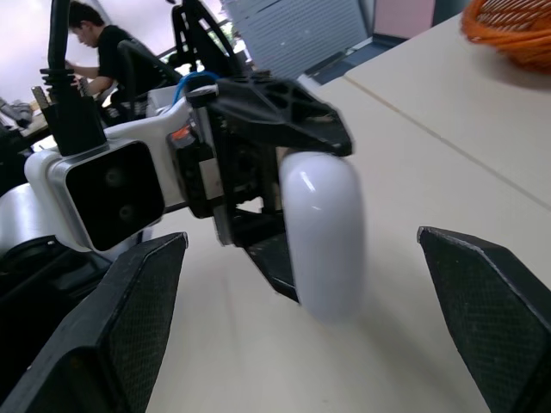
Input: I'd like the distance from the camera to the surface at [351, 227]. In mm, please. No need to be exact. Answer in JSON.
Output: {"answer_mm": 86}
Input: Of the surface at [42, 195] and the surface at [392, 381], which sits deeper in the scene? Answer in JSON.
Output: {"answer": "surface at [392, 381]"}
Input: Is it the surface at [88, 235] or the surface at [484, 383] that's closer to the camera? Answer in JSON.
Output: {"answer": "surface at [484, 383]"}
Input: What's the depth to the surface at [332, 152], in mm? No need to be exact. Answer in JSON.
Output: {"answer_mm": 92}
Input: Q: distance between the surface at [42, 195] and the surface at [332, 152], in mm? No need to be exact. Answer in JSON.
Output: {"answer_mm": 131}
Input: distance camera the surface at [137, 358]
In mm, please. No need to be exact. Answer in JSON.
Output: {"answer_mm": 66}
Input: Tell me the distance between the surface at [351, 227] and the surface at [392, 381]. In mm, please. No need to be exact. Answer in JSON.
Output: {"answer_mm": 178}
